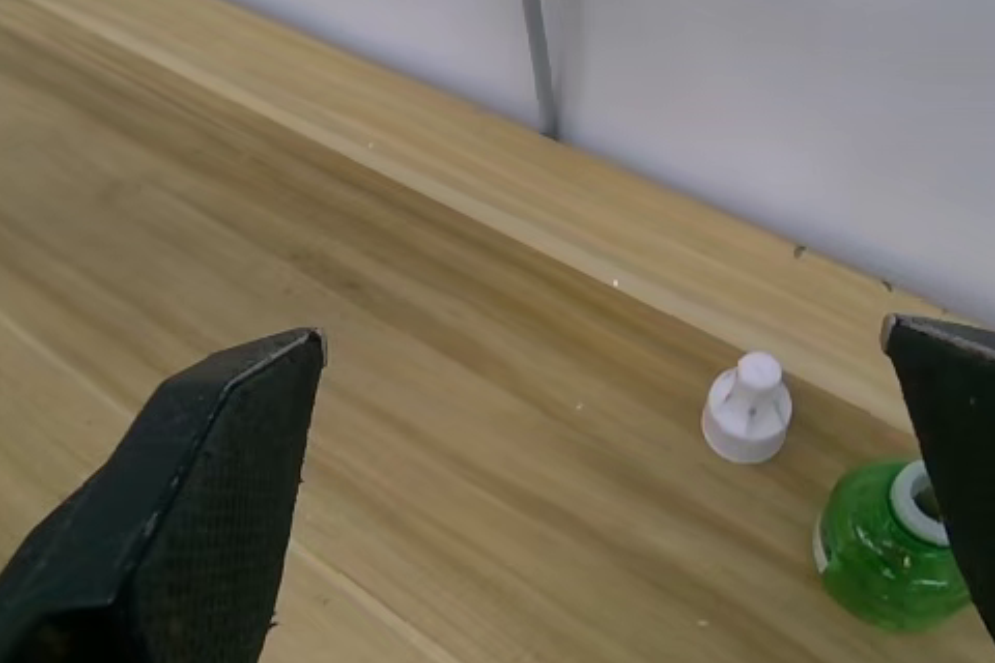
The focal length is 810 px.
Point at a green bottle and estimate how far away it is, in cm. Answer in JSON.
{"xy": [886, 562], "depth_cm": 21.4}
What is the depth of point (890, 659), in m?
0.23
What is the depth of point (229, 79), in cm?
39.8
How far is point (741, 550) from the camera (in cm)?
25.2
